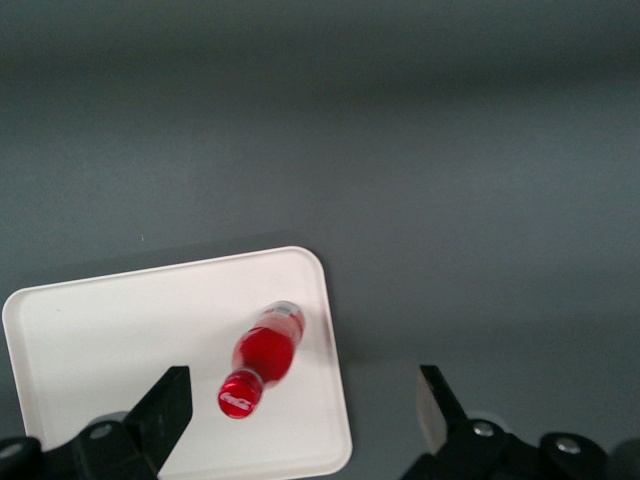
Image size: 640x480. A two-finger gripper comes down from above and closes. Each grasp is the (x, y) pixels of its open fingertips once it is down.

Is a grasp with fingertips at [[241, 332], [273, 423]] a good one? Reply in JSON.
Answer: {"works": true}

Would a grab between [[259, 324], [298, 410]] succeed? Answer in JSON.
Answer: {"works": false, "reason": "slips"}

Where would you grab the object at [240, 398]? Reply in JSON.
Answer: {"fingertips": [[222, 355], [283, 387]]}

